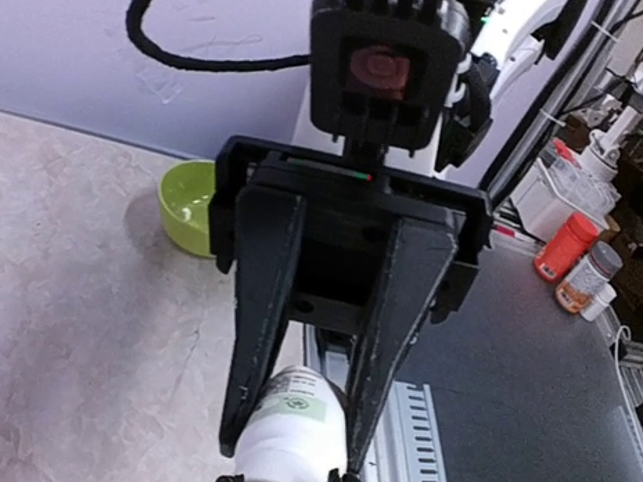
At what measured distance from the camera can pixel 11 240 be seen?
38.0cm

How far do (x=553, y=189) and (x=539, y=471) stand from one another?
1.559ft

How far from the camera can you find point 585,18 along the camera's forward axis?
54.5 centimetres

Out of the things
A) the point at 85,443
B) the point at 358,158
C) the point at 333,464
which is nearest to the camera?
the point at 333,464

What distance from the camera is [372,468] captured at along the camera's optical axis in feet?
1.211

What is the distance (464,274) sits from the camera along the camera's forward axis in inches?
6.80

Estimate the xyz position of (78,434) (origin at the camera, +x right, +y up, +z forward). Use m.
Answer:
(-0.168, -0.135, 0.294)

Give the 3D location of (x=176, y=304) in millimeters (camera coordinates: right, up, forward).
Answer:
(-126, -55, 414)

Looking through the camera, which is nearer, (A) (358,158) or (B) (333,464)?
(B) (333,464)

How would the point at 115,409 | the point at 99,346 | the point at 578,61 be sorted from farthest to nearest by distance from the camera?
the point at 578,61, the point at 99,346, the point at 115,409

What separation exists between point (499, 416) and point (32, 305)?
0.458 m

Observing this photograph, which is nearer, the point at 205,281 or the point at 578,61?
the point at 205,281

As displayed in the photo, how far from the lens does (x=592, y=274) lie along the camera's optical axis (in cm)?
63.6

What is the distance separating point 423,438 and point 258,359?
13.29 inches

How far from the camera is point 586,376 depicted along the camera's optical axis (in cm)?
58.7

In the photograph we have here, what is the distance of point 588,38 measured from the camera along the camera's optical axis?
54.9 cm

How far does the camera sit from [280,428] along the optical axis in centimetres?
10.8

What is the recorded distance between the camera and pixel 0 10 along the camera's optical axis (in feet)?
1.590

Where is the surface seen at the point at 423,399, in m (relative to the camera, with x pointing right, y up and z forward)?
(0.099, -0.151, 0.446)

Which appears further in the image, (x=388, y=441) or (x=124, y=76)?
(x=124, y=76)

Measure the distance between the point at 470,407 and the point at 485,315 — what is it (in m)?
0.155

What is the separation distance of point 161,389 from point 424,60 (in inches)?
12.76

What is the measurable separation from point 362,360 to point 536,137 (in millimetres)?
618
